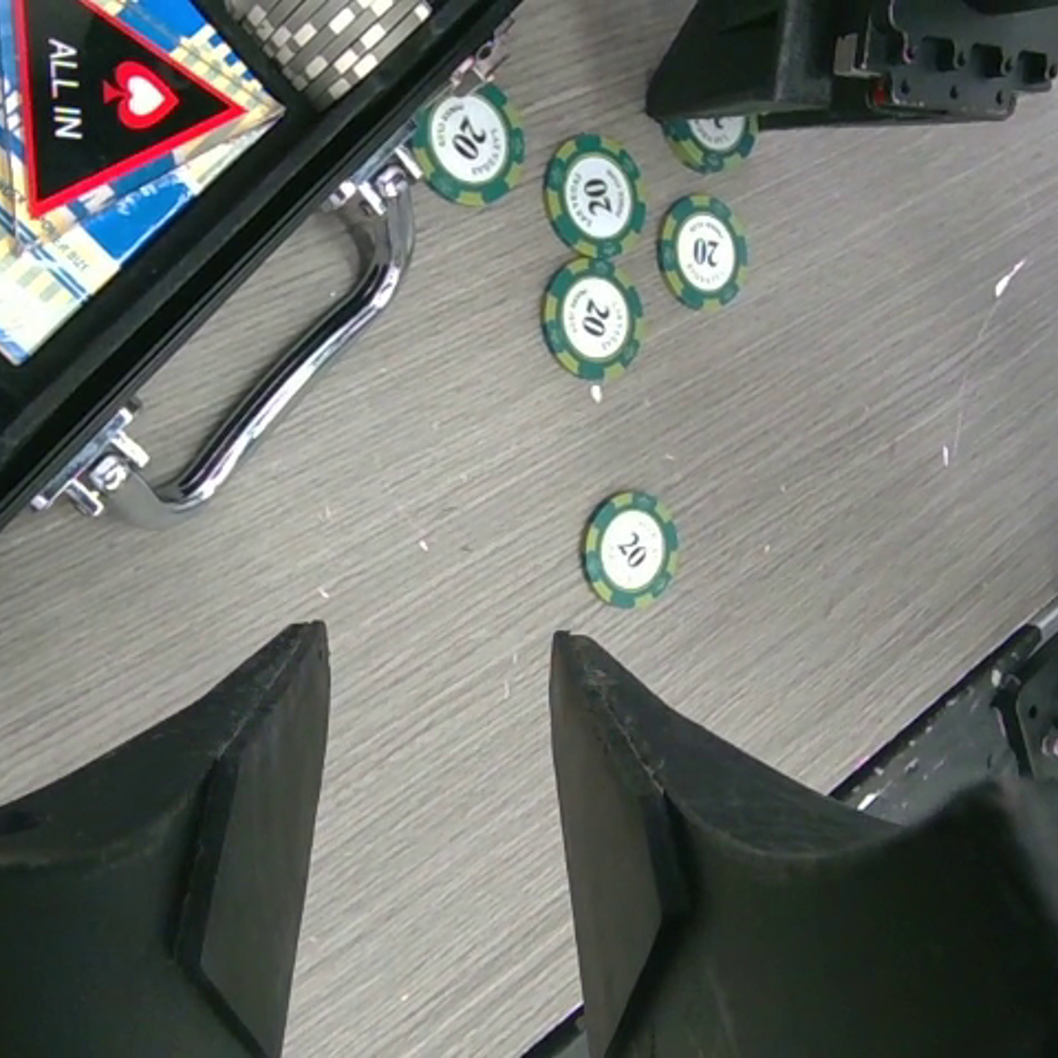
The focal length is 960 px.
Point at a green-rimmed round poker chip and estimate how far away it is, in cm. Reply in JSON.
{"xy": [591, 307], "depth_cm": 31.3}
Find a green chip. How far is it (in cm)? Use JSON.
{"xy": [591, 188], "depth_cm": 31.0}
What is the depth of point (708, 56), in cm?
29.1
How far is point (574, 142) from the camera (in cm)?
30.7
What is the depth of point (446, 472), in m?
0.294
